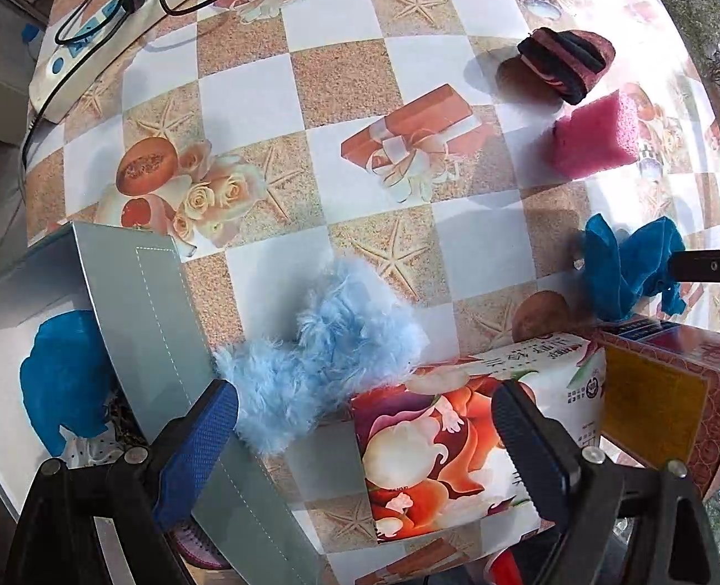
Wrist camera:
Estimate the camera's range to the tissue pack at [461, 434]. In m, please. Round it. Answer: 0.15 metres
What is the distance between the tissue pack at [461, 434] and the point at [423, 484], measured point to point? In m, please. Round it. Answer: 0.03 metres
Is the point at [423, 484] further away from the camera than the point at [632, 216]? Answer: no
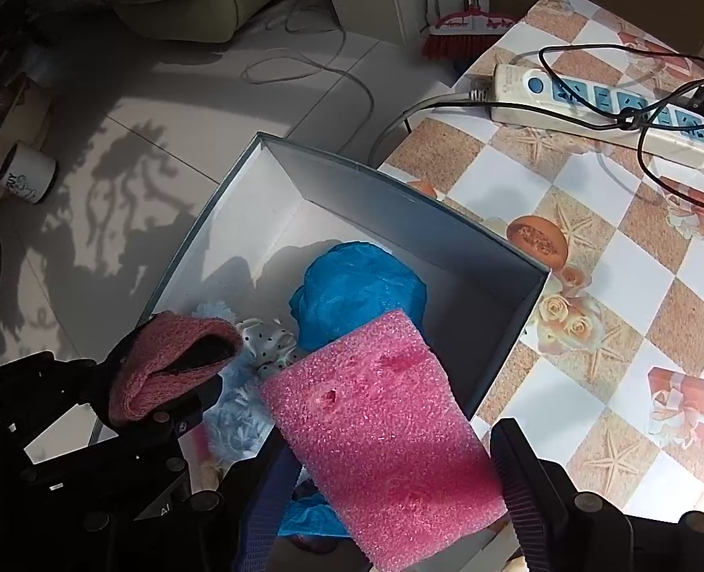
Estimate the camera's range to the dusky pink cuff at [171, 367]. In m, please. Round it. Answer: 0.15 metres
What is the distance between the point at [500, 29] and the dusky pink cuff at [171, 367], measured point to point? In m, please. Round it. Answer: 1.08 metres
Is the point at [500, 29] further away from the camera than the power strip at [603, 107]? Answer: yes
